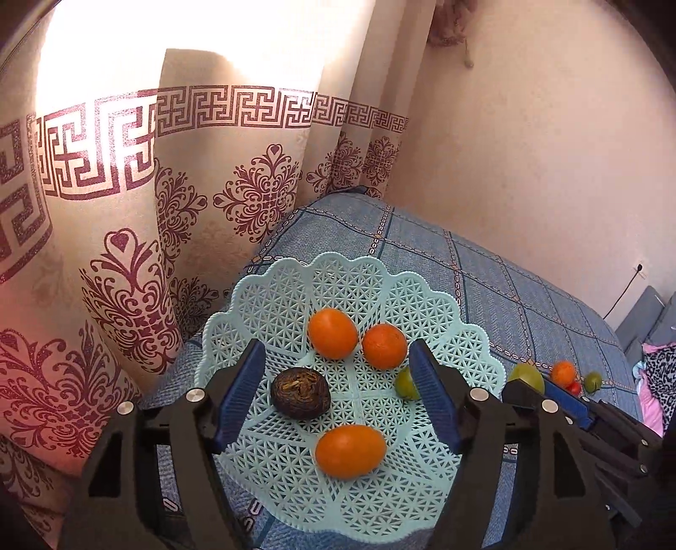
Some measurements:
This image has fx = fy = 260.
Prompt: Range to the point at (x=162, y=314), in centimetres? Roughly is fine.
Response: Close to 15 cm.

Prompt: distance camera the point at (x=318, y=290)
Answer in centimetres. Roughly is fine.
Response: Around 23 cm.

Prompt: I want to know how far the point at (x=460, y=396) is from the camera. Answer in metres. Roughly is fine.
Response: The point at (x=460, y=396) sits about 0.07 m away.

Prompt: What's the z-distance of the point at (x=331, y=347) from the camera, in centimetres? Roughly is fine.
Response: 19 cm.

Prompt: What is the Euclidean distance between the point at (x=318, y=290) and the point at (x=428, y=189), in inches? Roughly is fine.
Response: Roughly 38 in.

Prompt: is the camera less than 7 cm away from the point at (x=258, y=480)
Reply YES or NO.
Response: NO

